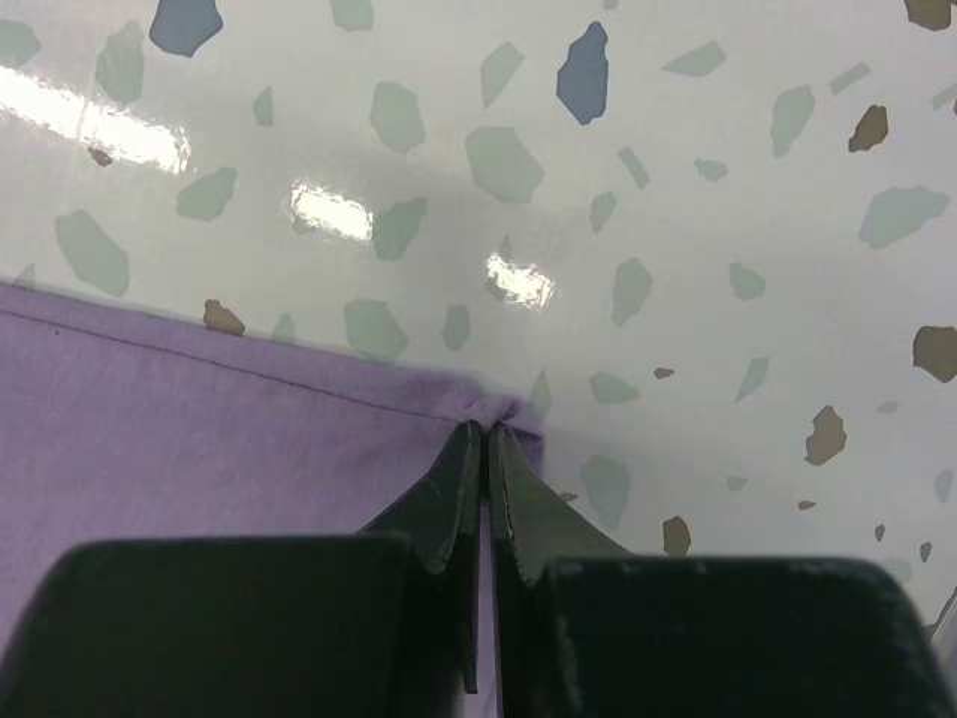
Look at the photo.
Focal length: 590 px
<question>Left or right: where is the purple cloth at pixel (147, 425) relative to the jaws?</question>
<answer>Left.</answer>
